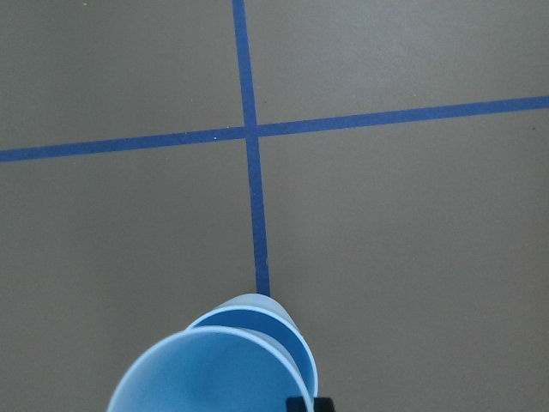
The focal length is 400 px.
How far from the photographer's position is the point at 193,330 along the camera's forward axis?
0.616 ft

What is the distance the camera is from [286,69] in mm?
313

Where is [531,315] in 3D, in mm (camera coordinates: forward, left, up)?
(283, -185, -80)

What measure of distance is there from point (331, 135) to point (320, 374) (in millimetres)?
176

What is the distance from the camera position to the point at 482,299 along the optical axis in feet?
0.935

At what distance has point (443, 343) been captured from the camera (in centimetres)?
28.1

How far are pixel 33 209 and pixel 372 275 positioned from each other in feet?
0.854

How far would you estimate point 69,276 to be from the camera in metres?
0.294

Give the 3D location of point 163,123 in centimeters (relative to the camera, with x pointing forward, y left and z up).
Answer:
(30.8, 8.7, 6.3)

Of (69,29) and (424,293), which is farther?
(69,29)

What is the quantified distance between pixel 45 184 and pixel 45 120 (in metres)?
0.051

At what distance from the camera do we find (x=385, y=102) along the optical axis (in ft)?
1.006

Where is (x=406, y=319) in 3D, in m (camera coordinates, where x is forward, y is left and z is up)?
(0.284, -0.094, -0.083)

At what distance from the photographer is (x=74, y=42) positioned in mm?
321

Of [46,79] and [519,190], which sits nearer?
[519,190]

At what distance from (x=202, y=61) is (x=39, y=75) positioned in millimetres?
132

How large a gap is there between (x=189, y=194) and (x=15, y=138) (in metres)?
0.146

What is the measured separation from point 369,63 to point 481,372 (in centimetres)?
24.3

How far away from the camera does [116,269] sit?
11.57 inches

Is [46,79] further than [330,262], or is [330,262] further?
[46,79]

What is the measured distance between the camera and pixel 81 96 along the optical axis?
1.029 ft
